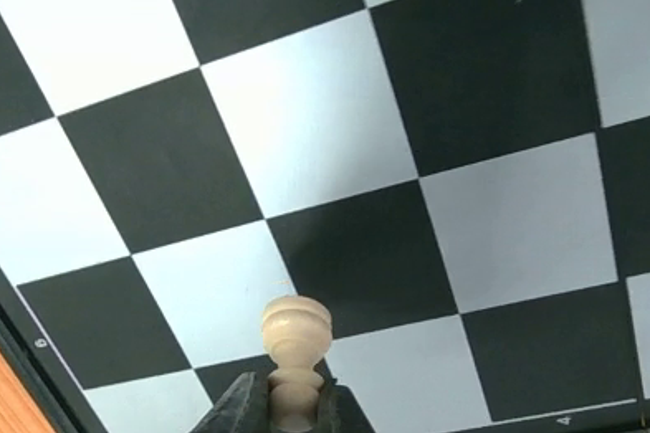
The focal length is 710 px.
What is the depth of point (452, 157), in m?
0.146
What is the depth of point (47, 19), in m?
0.142
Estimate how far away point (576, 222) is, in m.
0.150
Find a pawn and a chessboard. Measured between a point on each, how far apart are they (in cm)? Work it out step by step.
Pawn: at (296, 334), depth ≈ 14.6 cm
Chessboard: at (614, 146), depth ≈ 14.0 cm
Offset in the image plane ≈ 7.3 cm
Depth offset = 14.6 - 14.0 = 0.6 cm
Distance = √(offset in the image plane² + depth offset²) = √(7.3² + 0.6²) = 7.3 cm
